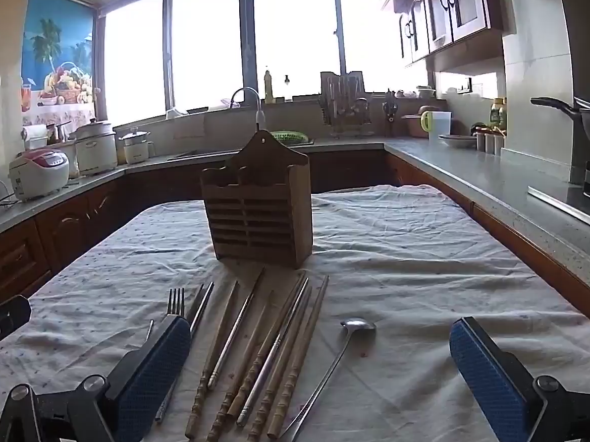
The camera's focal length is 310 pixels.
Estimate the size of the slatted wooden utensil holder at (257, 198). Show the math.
True span ≈ 18.8 cm
Opposite edges: (253, 136), (258, 261)
Span in the image = sqrt((258 - 253)^2 + (261 - 136)^2) = 125 px
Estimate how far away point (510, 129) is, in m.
0.853
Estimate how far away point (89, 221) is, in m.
1.191
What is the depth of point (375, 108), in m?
1.753
